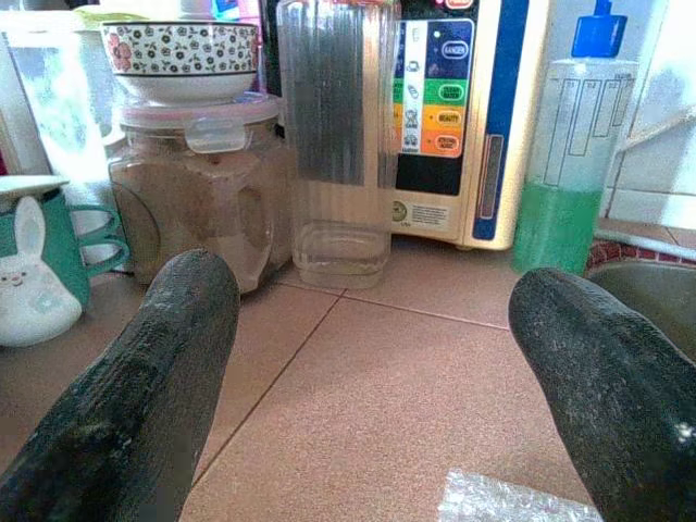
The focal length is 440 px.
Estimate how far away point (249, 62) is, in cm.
30.4
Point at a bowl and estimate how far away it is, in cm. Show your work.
Location: (177, 62)
Opposite edges: (110, 62), (257, 62)
Apparent span = 257 - 110 = 147 px
True span ~ 9.5 cm
Depth = focal length * true span / apparent span = 440 * 9.5 / 147 = 28.4 cm
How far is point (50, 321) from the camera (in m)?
0.293
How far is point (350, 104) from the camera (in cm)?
31.9
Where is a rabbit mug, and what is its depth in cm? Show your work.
Location: (45, 274)
Opposite edges: (64, 199), (64, 332)
Apparent span = 332 - 199 = 133 px
True span ~ 9.2 cm
Depth = focal length * true span / apparent span = 440 * 9.2 / 133 = 30.4 cm
